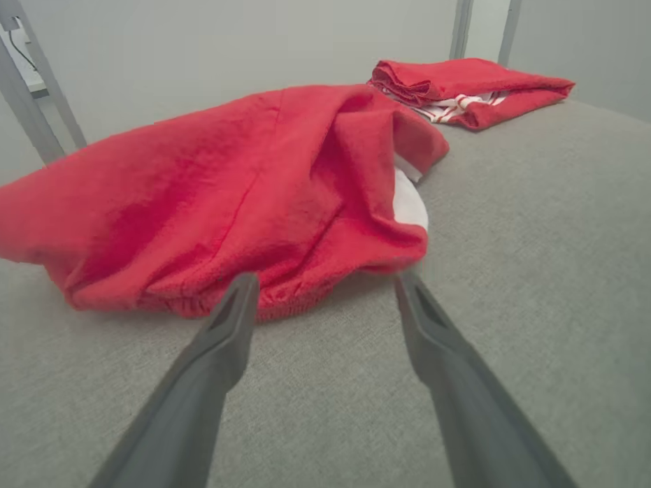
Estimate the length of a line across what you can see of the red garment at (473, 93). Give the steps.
Actual size ≈ 21.2 cm
Edges: (371, 76), (544, 105)
Apparent size = sqrt((544 - 371)^2 + (105 - 76)^2) = 175 px
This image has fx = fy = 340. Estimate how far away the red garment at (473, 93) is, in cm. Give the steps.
Depth = focal length * actual size / apparent size = 340 * 21.2 / 175 = 41.2 cm
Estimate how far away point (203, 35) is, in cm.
59.5
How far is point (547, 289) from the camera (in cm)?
19.5
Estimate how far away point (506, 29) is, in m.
0.886
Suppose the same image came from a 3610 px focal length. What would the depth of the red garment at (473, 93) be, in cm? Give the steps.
Depth = focal length * actual size / apparent size = 3610 * 21.2 / 175 = 437.3 cm
